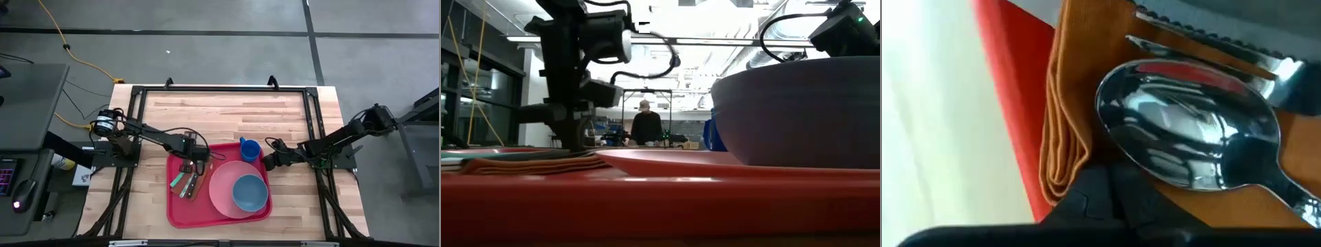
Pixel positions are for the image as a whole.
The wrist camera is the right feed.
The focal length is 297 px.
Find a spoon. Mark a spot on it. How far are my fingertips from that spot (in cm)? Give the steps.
Where the fingertips would meet: pixel (1111, 169), depth ≈ 11.0 cm
Spoon: pixel (1190, 136), depth ≈ 9.7 cm
Forward = object depth - fingertip depth = 9.7 - 11.0 = -1.3 cm
Right of the fingertips ≈ 2.5 cm
Down from the fingertips ≈ -1.3 cm
Total distance = √(forward² + right² + down²) = √((-1.3)² + 2.5² + (-1.3)²) = 3.1 cm
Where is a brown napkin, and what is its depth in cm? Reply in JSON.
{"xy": [1104, 18], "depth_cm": 9.7}
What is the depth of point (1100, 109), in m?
0.104
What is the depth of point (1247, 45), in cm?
8.6
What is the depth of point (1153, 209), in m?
0.065
